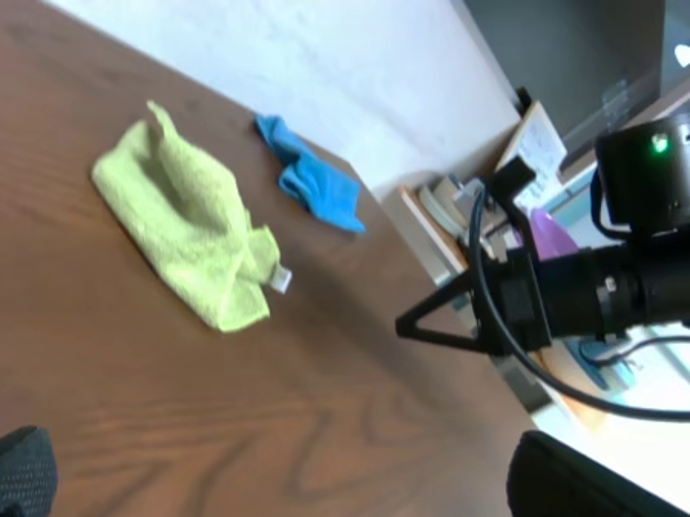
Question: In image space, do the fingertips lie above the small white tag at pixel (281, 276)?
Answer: No.

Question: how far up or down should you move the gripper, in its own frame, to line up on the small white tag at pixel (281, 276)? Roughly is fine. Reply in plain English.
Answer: For the arm to point straight at the small white tag at pixel (281, 276), its up/down shift in the gripper's own frame is 13cm down.

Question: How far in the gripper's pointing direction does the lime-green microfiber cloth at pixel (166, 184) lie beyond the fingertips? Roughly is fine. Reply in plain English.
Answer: In the gripper's forward direction, the gap from the tips to the lime-green microfiber cloth at pixel (166, 184) measures 37cm.

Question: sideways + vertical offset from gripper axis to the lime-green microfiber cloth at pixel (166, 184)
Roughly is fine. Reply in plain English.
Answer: To line the gripper up with the lime-green microfiber cloth at pixel (166, 184) in its own frame, it should move 10cm to the left and 5cm down.

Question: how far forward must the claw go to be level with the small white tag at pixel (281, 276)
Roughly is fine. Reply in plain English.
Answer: The along-axis distance from the fingertips to the small white tag at pixel (281, 276) works out to 35cm.

